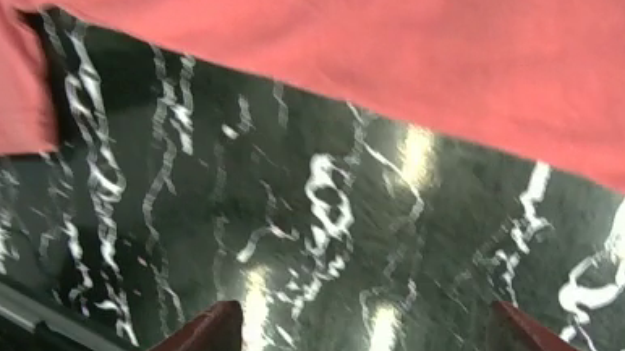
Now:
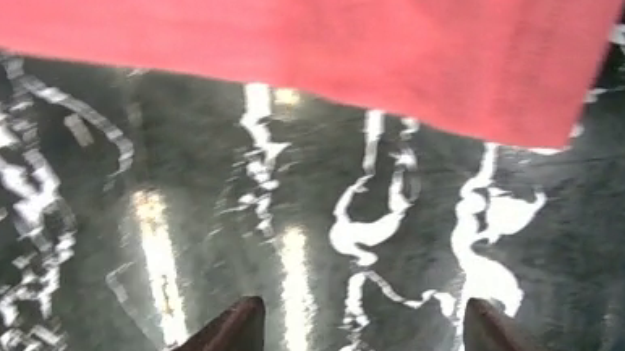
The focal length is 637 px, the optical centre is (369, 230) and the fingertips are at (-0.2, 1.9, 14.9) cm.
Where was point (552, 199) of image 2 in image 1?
out of view
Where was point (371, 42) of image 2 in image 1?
out of view
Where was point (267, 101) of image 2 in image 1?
[543, 189]
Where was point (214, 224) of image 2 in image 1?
[467, 268]
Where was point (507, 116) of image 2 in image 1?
out of view
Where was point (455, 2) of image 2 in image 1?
out of view
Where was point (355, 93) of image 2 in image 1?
out of view
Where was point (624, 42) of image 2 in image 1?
out of view
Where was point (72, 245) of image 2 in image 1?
[342, 265]
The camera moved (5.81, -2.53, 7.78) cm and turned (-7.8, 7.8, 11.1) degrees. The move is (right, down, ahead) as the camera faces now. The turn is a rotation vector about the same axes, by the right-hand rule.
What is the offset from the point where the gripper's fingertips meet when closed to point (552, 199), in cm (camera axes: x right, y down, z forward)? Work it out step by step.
In image 1: out of view, so can't triangulate
Depth ≈ 18.2 cm
Right of the camera = (x − centre x) × depth ÷ focal length = (552 − 369) × 18.2 ÷ 637 = 5.2 cm
Down from the camera = (y − centre y) × depth ÷ focal length = (199 − 230) × 18.2 ÷ 637 = -0.9 cm
Offset = (right, down, depth) − fingertips = (5.2, -0.9, 18.2) − (-0.2, 1.9, 14.9) = (5.4, -2.8, 3.3) cm
Between the fingers? no
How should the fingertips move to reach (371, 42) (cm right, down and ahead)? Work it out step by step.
In image 1: out of view, so can't triangulate
Depth ≈ 16.4 cm
Right of the camera = (x − centre x) × depth ÷ focal length = (371 − 369) × 16.4 ÷ 637 = 0.1 cm
Down from the camera = (y − centre y) × depth ÷ focal length = (42 − 230) × 16.4 ÷ 637 = -4.8 cm
Offset = (right, down, depth) − fingertips = (0.1, -4.8, 16.4) − (-0.2, 1.9, 14.9) = (0.3, -6.7, 1.5) cm
Between the fingers? no
